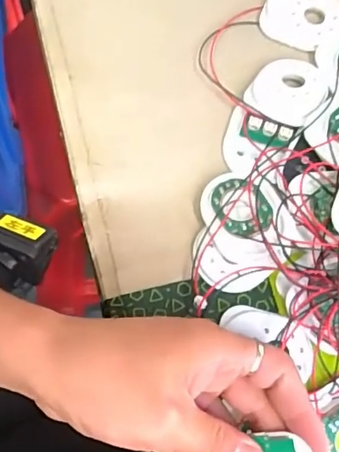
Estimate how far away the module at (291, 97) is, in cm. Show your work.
Edge pixels: (261, 69), (317, 109)
Real size: about 4.5 cm
Apparent size = sqrt((317 - 261)^2 + (109 - 69)^2) = 69 px
Focal length: about 510 px
Distance = focal length * real size / apparent size = 510 * 4.5 / 69 = 33.3 cm
